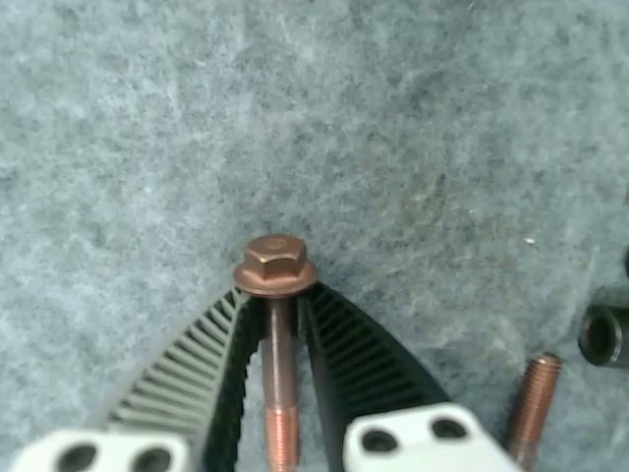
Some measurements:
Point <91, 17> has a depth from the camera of 0.114 m.
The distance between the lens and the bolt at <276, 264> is 0.107 m.
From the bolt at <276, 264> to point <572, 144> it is 0.091 m.
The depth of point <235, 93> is 0.119 m.
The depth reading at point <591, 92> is 0.126 m.
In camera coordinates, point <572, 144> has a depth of 0.127 m.
